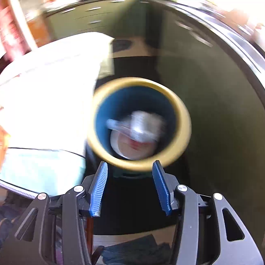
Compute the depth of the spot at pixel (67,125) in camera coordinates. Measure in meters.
0.230

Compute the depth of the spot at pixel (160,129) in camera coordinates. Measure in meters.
0.338

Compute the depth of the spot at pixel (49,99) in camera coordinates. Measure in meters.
0.254

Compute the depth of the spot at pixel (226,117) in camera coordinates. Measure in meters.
0.373

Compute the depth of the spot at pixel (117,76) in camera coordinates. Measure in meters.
1.218

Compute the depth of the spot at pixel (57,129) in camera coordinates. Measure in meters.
0.224

